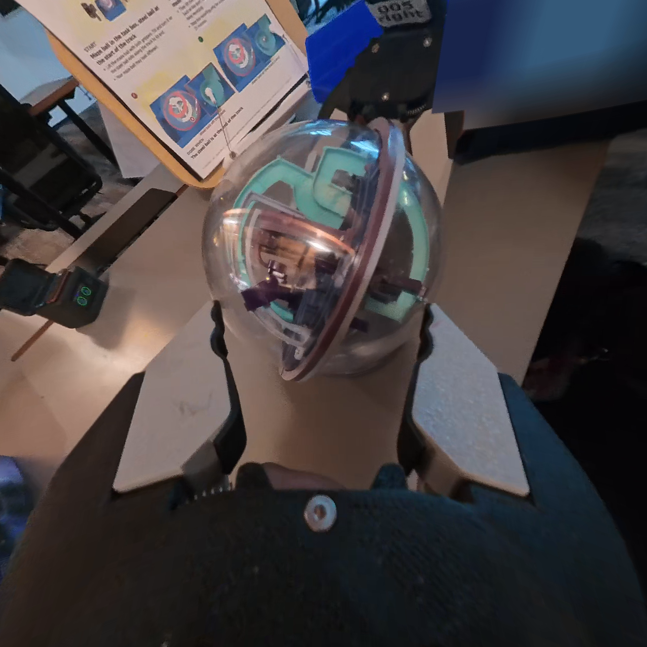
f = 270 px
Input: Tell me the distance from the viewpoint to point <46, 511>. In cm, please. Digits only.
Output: 5.3
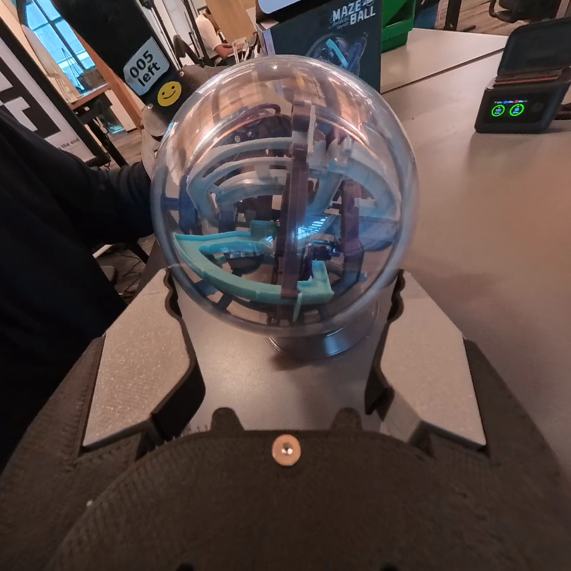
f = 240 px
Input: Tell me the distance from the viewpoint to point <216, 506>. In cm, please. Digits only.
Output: 4.2
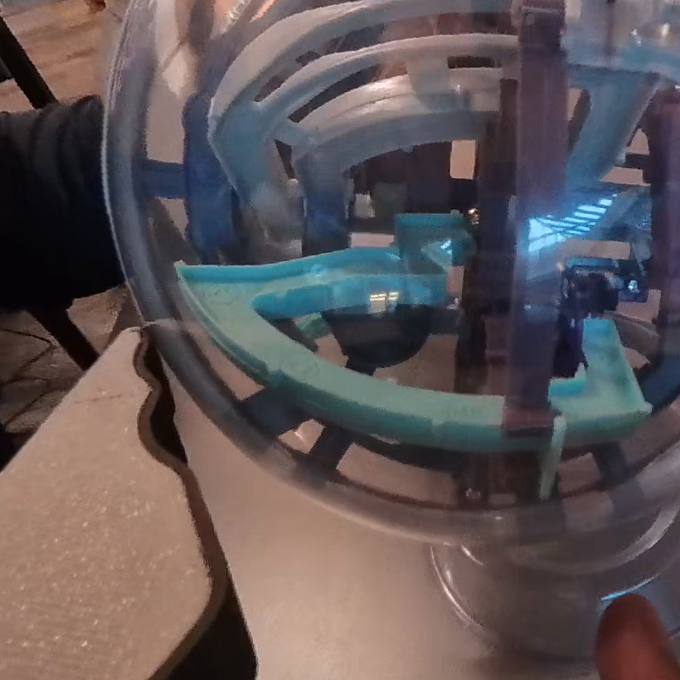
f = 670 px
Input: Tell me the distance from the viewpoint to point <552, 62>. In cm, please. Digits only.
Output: 9.8
